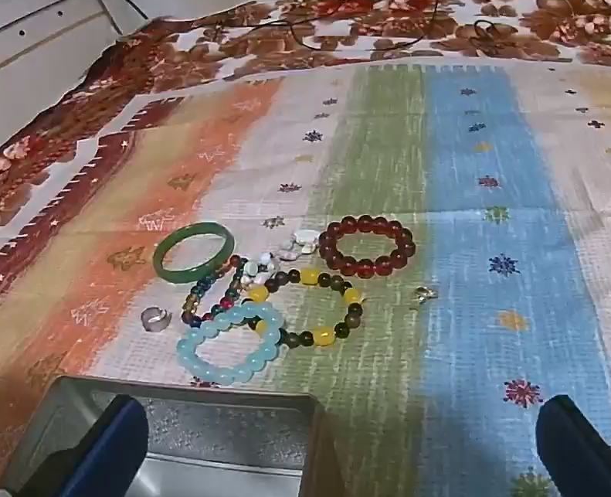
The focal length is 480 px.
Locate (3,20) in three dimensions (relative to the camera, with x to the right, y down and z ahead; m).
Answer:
(-0.737, -0.551, 0.876)

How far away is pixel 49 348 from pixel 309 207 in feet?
0.851

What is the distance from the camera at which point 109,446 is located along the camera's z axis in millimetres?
85

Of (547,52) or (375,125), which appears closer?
(375,125)

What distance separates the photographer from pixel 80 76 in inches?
42.32

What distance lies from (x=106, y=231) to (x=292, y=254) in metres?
0.226

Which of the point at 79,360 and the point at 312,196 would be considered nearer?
the point at 79,360

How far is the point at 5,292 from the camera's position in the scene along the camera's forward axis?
1.383 feet

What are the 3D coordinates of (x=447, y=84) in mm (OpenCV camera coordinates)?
(196, -233, 622)

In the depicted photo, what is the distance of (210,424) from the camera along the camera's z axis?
0.704 ft

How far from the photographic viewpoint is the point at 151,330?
337mm

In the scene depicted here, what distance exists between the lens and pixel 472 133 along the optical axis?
0.496 metres

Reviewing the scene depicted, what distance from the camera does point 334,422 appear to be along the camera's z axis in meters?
0.254

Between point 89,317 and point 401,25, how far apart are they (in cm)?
80.6

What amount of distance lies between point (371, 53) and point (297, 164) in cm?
39.6

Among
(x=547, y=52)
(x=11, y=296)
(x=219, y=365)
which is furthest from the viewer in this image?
(x=547, y=52)

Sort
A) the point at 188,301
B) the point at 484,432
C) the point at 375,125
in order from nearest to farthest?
1. the point at 484,432
2. the point at 188,301
3. the point at 375,125

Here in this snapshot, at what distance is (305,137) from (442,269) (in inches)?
11.24

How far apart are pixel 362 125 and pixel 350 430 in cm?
40.0

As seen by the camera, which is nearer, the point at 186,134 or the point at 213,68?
the point at 186,134

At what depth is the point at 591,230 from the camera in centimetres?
33.2

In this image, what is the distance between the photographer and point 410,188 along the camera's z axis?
1.414 feet

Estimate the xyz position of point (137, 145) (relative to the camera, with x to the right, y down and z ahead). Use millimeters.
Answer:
(-245, -150, 651)
